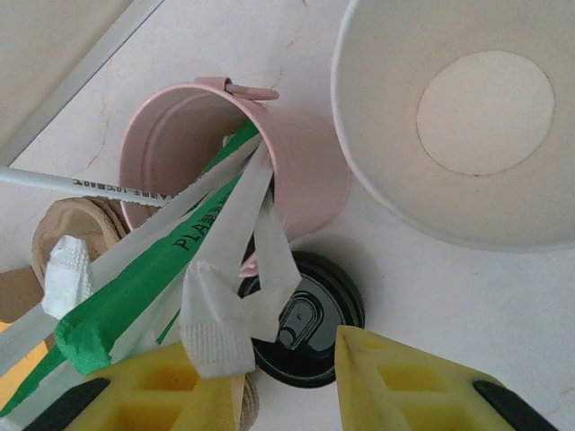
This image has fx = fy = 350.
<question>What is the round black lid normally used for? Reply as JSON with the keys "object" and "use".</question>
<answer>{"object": "black lid", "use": "covering the top of a drink cup"}</answer>
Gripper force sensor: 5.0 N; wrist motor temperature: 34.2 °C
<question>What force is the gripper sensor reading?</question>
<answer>The gripper force sensor is reading 5.0 N.</answer>
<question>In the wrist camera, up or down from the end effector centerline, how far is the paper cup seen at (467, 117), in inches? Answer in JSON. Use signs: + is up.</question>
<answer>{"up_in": 1.5}</answer>
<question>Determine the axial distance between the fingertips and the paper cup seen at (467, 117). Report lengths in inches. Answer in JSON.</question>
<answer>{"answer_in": 4.5}</answer>
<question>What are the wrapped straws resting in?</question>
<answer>The wrapped straws are resting in the small pink bucket.</answer>
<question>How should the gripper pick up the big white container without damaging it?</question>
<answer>Grip it gently by the rim or wall so that it isn't crushed or dented.</answer>
